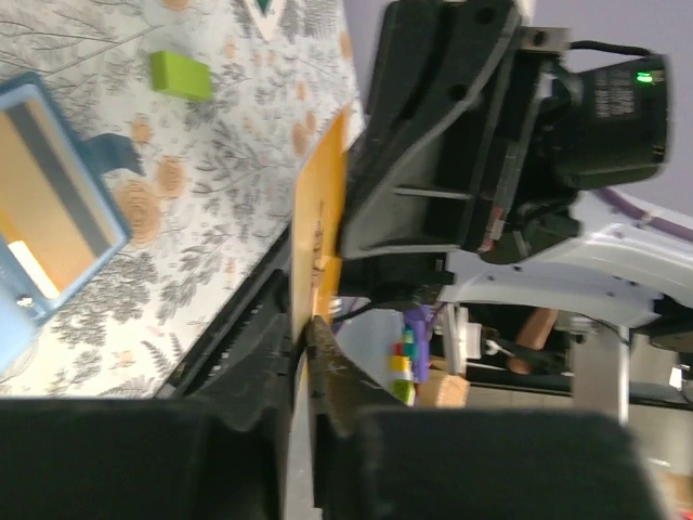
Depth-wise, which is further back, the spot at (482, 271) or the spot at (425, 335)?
the spot at (425, 335)
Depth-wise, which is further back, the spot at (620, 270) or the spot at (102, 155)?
the spot at (620, 270)
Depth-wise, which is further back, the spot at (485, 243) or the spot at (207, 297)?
the spot at (207, 297)
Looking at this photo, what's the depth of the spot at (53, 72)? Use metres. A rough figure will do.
0.23 m
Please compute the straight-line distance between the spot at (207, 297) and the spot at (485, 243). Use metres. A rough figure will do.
0.23 m
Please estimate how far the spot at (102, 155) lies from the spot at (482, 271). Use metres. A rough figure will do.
0.35 m
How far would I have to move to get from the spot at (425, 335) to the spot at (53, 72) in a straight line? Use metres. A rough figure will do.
0.85 m
